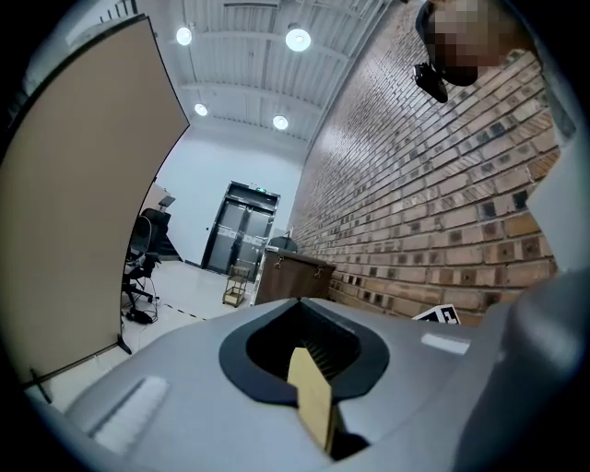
Need depth of the spot at 190,211 from the camera. In cm, please. Round it.
Answer:
Approximately 367 centimetres.
Need depth of the spot at 307,286 from the camera. In cm, please. Round it.
Answer:
Approximately 73 centimetres.
Need depth of the spot at 306,210 from the camera. In cm, please. Round it.
Answer:
Approximately 242 centimetres.
